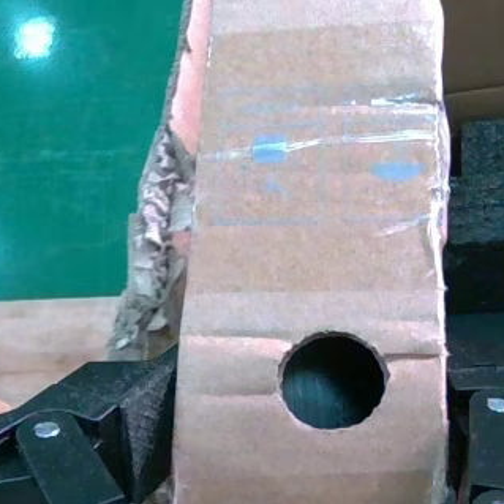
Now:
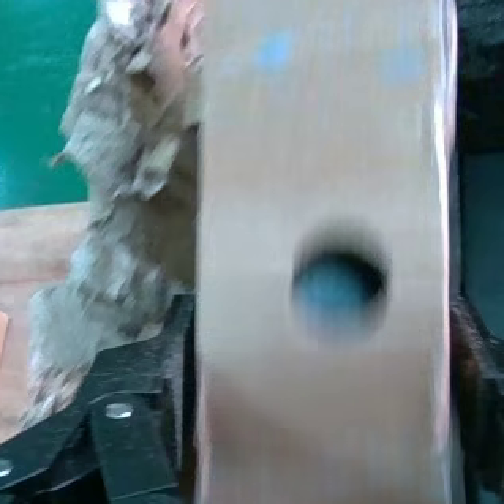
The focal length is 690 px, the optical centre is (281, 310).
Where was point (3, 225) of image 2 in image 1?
[10, 316]
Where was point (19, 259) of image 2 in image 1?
[25, 351]
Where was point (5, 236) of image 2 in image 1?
[12, 327]
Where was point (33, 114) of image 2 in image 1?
[43, 205]
